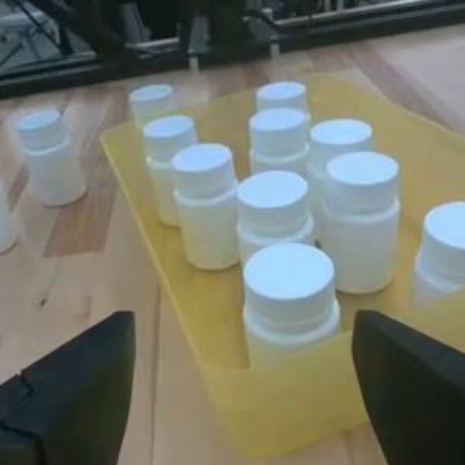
**In the robot's view, is the cap near (361, 182) wider than 7 cm?
[A] Yes
[B] No**
[B]

**If the bottle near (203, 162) stays put, which way does the cap near (361, 182) go to reach it, right or left?
[A] left
[B] right**
[A]

**With the bottle as the fixed target, is the yellow basket near (287, 404) moved down or up in the image?
[A] up
[B] down**
[A]

**Left or right: which way does the yellow basket near (287, 404) travel to reach the bottle in this shot?
[A] right
[B] left**
[B]

**Image-space vertical direction of the cap near (361, 182) relative to the yellow basket near (287, 404): up or down?
[A] down
[B] up**
[B]

**Does the bottle have to move farther from or closer to the camera to get to the yellow basket near (287, 404)?
[A] closer
[B] farther**
[A]

